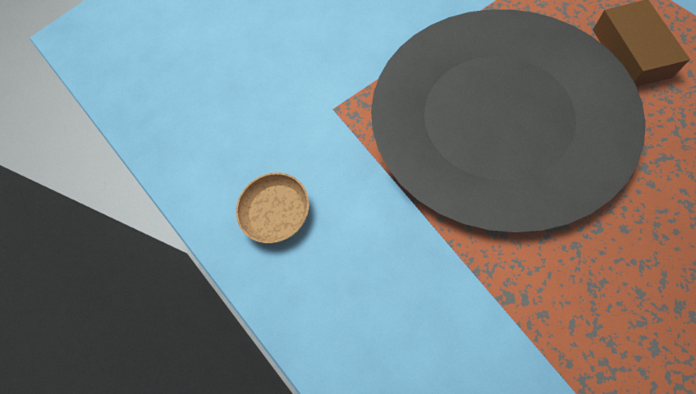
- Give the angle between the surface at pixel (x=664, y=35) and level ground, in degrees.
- 0°
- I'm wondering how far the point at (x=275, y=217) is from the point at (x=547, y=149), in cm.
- 24 centimeters
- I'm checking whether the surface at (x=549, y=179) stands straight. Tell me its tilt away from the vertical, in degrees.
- 71°
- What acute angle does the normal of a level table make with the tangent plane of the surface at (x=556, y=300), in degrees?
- 90°
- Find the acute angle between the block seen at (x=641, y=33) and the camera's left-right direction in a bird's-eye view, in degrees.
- 78°
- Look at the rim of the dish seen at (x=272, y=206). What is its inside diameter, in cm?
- 6 centimeters
